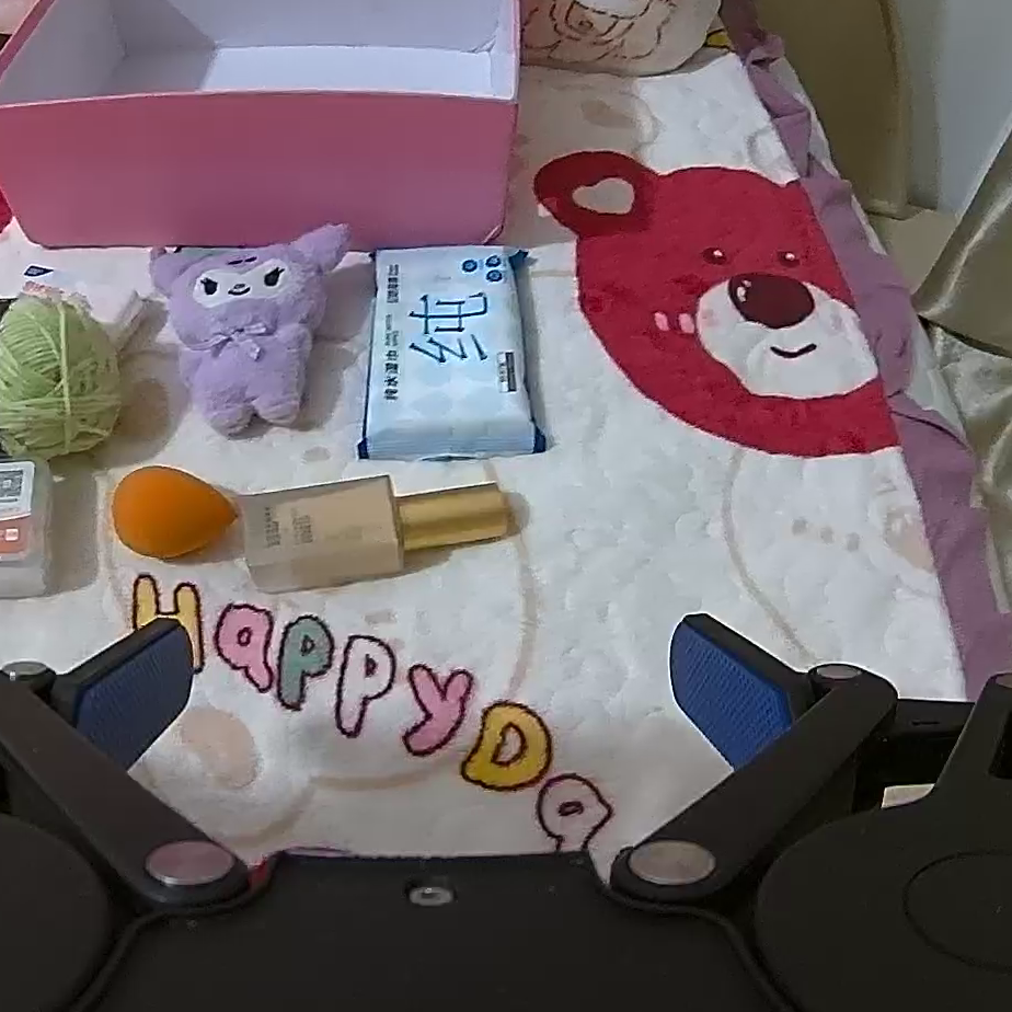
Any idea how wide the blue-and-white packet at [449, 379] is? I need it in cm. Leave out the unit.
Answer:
7.4
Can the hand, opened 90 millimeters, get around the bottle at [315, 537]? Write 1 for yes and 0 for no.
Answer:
1
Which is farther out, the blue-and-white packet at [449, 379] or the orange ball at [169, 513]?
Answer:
blue-and-white packet
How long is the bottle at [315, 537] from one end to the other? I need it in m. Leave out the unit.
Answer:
0.112
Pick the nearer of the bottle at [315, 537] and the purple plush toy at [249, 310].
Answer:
bottle
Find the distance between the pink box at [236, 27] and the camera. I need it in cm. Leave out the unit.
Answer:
52.3
